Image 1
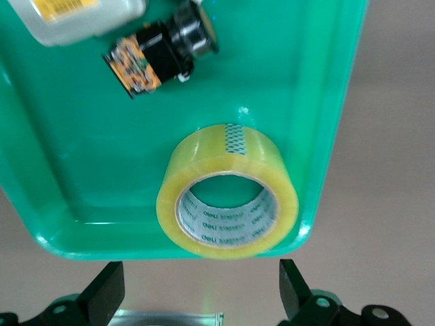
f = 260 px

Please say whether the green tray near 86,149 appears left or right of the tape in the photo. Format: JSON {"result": "left"}
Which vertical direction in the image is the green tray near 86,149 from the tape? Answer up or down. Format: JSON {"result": "up"}
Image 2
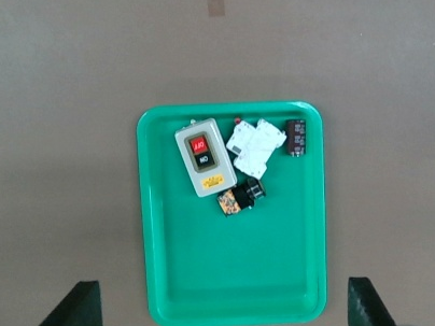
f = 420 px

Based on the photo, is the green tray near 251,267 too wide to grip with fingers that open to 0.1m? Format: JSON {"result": true}
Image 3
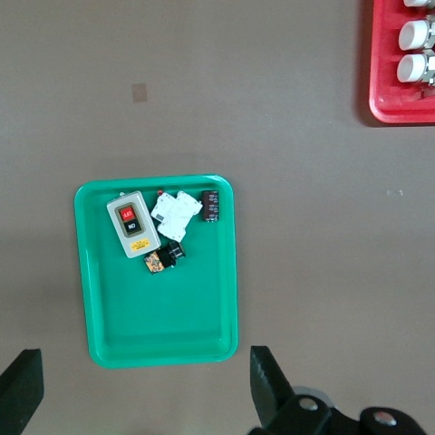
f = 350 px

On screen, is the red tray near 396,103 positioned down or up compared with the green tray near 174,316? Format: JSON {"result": "up"}
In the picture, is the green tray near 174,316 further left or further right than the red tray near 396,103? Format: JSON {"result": "left"}
